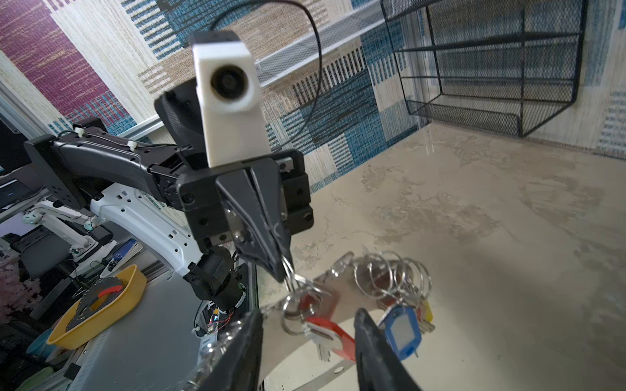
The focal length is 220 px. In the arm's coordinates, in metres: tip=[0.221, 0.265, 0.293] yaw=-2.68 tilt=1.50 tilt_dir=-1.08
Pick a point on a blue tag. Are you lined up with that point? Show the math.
Blue tag: pixel (403, 334)
Spot straight below the gripper: below the image
Error right in the image ≈ 0.035 m
Error up in the image ≈ 0.014 m
Image right, in the arm's axes = (cos(yaw), sin(yaw)) = (cos(-2.68), sin(-2.68)) = (-0.895, -0.445)
Image up, in the arm's axes = (-sin(yaw), cos(yaw)) = (0.445, -0.895)
Move = error right * image right + error up * image up = 0.035 * (-0.895, -0.445) + 0.014 * (0.445, -0.895) = (-0.025, -0.028) m
Goal = tip + move = (0.221, 0.265) + (-0.025, -0.028) = (0.196, 0.237) m
Length of the move = sqrt((-0.025)^2 + (-0.028)^2) = 0.038 m
Lined up (within 0.02 m)? 0.038 >= 0.02, so no
